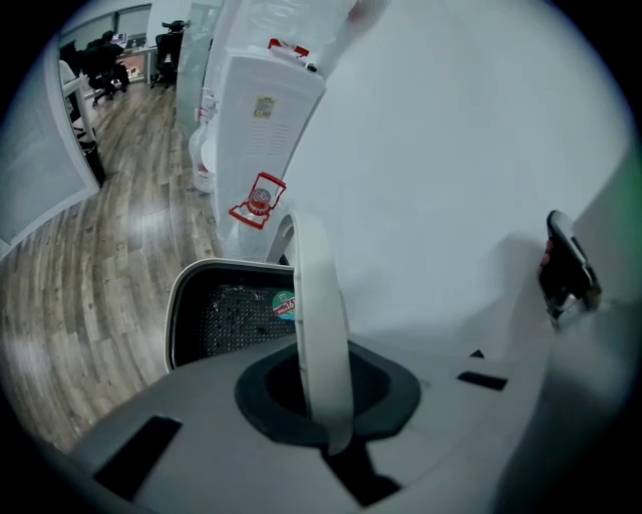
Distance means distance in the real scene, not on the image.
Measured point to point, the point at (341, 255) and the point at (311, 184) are 0.28 metres apart.
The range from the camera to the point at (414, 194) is 0.28 metres.
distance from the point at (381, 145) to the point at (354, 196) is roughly 0.15 metres
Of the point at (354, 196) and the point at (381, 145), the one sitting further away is the point at (354, 196).
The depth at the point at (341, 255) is 0.51 metres.
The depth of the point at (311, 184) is 0.51 metres.
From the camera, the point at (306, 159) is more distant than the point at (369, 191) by 0.12 metres.
